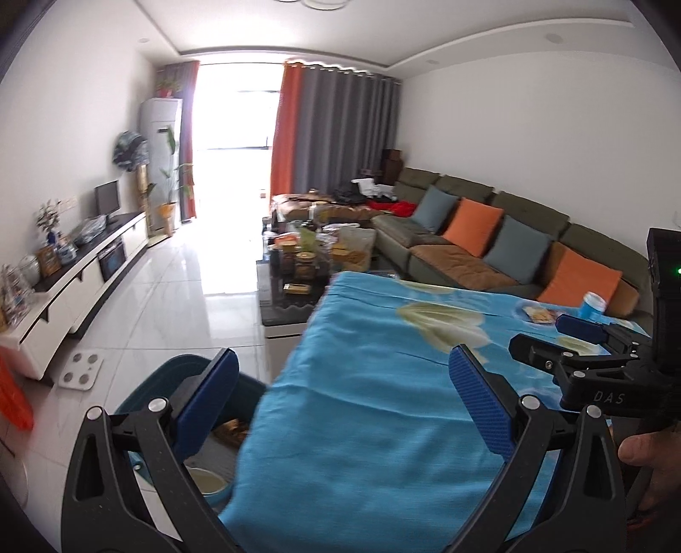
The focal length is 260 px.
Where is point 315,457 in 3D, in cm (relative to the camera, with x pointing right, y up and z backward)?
(-2.4, -16.3, -19.1)

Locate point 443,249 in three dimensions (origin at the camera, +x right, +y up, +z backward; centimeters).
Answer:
(77.5, 19.4, -187.0)

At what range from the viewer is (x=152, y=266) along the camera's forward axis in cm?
201.3

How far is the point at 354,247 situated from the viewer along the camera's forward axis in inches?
47.97

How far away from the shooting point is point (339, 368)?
300 millimetres

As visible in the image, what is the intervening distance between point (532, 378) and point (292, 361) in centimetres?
34.9

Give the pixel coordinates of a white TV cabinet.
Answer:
[77, 281]

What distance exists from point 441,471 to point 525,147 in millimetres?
2504

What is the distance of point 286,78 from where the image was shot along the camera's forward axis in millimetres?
2894

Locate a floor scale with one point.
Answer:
(81, 370)

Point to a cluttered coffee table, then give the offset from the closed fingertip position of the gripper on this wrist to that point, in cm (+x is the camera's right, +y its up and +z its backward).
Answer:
(298, 272), offset (-18.7, 4.2, -99.6)

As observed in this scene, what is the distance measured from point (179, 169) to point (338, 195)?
2284 mm

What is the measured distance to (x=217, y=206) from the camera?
362.8 cm

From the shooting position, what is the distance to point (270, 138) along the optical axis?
3.38 meters

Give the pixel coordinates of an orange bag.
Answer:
[13,391]

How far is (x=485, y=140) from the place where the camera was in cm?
209.8

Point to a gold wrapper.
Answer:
(232, 428)

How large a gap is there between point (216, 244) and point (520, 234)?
9.367 feet

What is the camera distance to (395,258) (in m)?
2.13

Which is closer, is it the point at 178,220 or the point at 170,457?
the point at 170,457

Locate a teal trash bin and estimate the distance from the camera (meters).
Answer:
[170,379], 0.300 meters

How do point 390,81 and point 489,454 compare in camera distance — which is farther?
point 390,81

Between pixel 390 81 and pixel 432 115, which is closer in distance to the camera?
pixel 432 115
